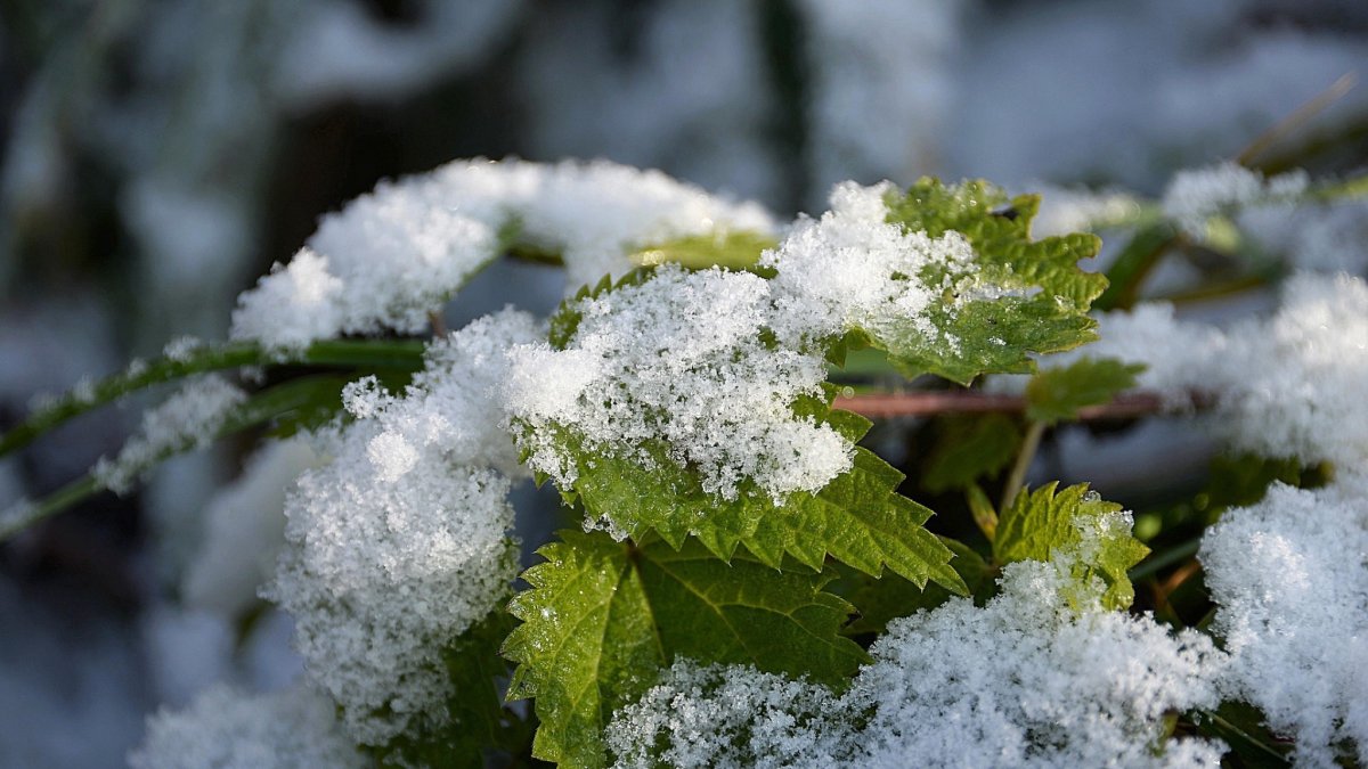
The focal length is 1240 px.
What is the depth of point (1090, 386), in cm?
14.3
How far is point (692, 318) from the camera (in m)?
0.120
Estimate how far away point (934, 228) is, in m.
0.132
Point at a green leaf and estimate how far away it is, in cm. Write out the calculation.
Location: (762, 518)
Edge pixels: (562, 491), (951, 555)
Size in pixels = sqrt((951 - 562)^2 + (555 - 491)^2) = 394 px
Actual size: about 3.6 cm
Distance = focal length * actual size / size in pixels = 1240 * 3.6 / 394 = 11.3 cm
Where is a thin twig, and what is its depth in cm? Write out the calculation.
Location: (1299, 117)
Edge pixels: (1236, 162), (1357, 74)
Size in pixels = sqrt((1357 - 1236)^2 + (162 - 74)^2) = 150 px
Actual size: about 2.2 cm
Distance = focal length * actual size / size in pixels = 1240 * 2.2 / 150 = 18.2 cm
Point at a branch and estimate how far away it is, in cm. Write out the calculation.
Location: (1003, 403)
Edge pixels: (833, 403), (1211, 403)
Size in pixels = 1211 - 833 = 378 px
Actual size: about 4.6 cm
Distance = focal length * actual size / size in pixels = 1240 * 4.6 / 378 = 15.1 cm
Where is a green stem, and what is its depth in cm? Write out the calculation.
Location: (1022, 463)
Edge pixels: (1003, 509), (1040, 422)
Size in pixels = sqrt((1040 - 1003)^2 + (509 - 422)^2) = 95 px
Actual size: about 1.2 cm
Distance = focal length * actual size / size in pixels = 1240 * 1.2 / 95 = 15.7 cm
